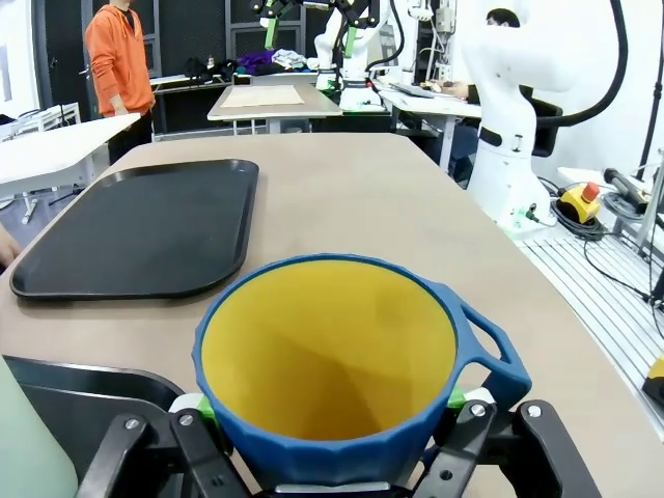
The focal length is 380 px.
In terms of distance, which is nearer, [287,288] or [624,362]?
[287,288]

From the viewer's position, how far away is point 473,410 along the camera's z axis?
0.310ft

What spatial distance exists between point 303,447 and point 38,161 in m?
1.042

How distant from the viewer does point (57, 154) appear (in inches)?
30.62

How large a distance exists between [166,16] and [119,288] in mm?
4526

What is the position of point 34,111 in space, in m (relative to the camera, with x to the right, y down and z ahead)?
(-3.467, -1.683, 3.164)

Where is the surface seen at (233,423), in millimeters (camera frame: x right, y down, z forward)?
(-24, 41, 83)

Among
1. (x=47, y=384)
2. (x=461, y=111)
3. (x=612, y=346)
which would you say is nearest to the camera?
(x=47, y=384)

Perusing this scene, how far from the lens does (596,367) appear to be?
234mm

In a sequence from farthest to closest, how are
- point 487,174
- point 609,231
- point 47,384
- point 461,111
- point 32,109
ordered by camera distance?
point 32,109, point 461,111, point 609,231, point 487,174, point 47,384

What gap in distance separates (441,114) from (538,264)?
4.148 feet

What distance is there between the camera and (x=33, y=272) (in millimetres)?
315

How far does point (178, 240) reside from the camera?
0.377 metres

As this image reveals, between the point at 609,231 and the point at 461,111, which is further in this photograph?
the point at 461,111

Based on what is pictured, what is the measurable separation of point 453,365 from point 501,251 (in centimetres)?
32.1

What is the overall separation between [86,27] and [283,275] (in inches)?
210.20

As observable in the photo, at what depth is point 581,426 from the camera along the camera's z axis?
191 millimetres

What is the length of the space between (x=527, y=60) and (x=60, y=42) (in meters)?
5.351

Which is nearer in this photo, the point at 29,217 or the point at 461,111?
the point at 461,111

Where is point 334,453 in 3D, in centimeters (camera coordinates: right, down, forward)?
(0.1, 4.3, 7.4)

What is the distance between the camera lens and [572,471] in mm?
66

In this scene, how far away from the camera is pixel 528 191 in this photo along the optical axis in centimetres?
66.7

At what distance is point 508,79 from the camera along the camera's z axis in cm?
58.6
